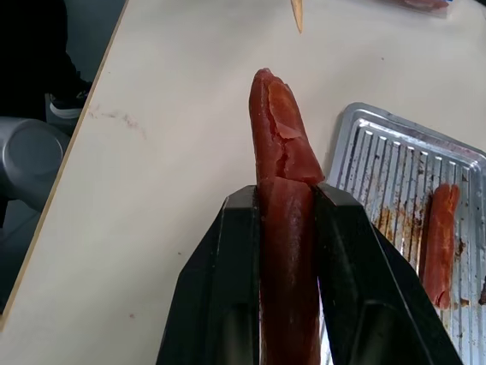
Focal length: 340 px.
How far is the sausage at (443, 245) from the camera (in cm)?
23.9
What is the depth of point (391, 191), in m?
0.26
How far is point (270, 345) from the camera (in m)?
0.08
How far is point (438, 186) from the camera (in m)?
0.27
